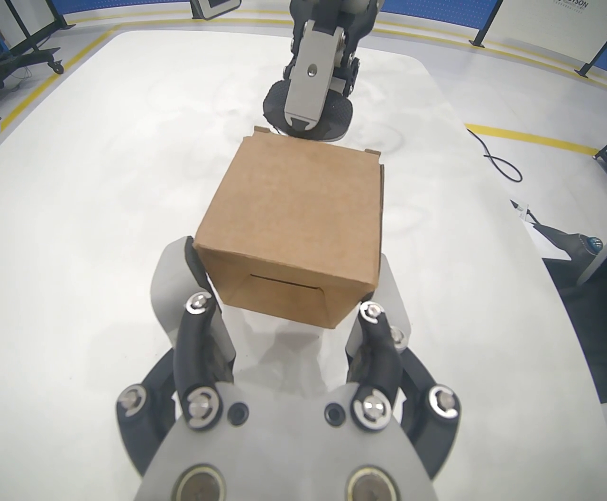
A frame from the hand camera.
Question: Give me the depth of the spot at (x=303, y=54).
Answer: 111 millimetres

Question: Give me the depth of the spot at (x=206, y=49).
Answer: 367 millimetres

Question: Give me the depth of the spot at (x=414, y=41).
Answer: 2082 millimetres

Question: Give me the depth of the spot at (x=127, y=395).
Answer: 69 millimetres

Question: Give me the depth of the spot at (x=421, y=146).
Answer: 278 millimetres

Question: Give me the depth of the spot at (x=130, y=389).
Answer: 70 millimetres

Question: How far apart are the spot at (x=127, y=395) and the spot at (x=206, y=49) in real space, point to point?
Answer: 503 millimetres

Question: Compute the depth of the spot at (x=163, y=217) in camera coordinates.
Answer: 195 millimetres

